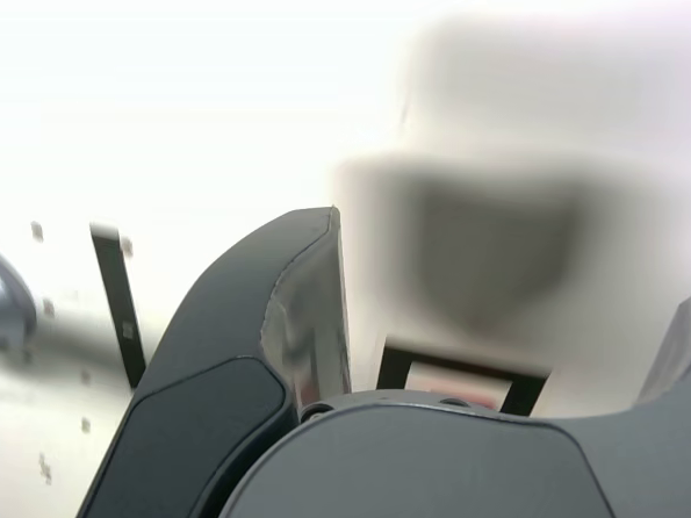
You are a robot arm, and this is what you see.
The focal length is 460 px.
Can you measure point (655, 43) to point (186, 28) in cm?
19.5
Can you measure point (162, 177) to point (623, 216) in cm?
23.4
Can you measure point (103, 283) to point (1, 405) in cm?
22.2
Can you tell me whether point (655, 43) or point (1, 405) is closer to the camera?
point (655, 43)
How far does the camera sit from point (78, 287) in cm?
30.6
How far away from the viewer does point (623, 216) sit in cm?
21.1
